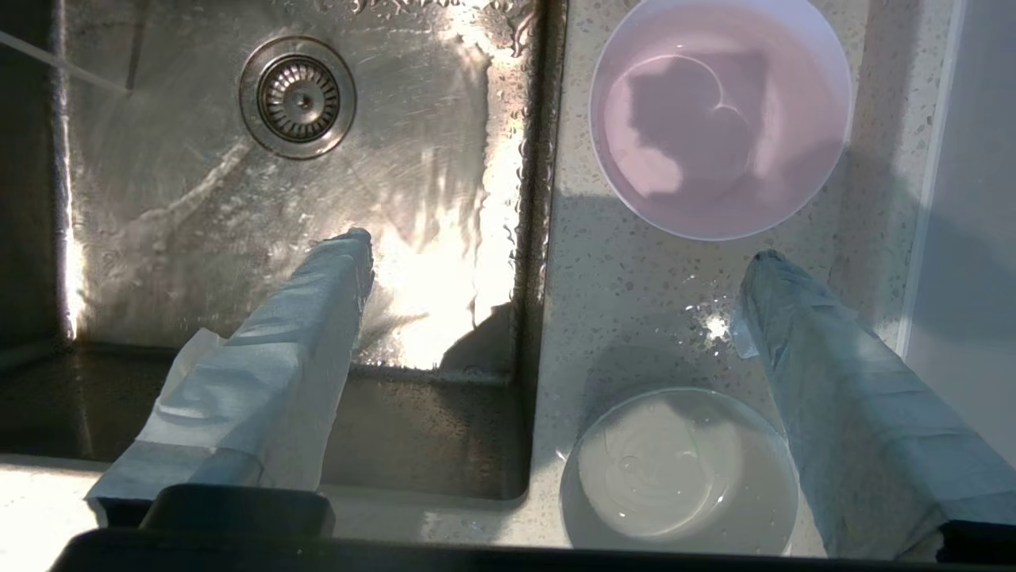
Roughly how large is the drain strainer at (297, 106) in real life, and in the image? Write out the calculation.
Actual span ≈ 11.7 cm
Edges: (297, 37), (297, 158)
Span in the image = 158 − 37 = 121 px
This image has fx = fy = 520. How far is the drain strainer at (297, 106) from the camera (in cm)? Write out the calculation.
Depth = focal length × actual span ÷ span in the image = 520 × 11.7 ÷ 121 = 50.3 cm
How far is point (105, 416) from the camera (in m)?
0.402
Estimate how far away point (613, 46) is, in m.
0.240
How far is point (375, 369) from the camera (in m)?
0.520
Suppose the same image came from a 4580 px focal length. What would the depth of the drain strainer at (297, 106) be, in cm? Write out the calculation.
Depth = focal length × actual span ÷ span in the image = 4580 × 11.7 ÷ 121 = 442.9 cm
